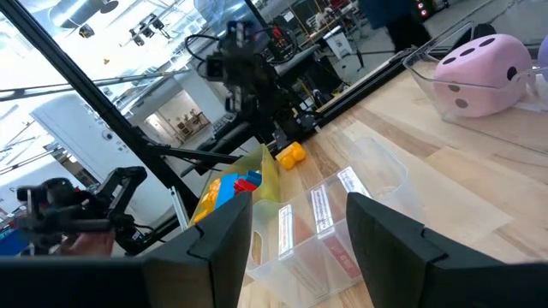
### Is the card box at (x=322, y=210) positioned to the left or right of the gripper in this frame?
Right

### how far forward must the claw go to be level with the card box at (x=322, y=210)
0.169 m

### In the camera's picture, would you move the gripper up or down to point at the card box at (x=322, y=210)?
Down

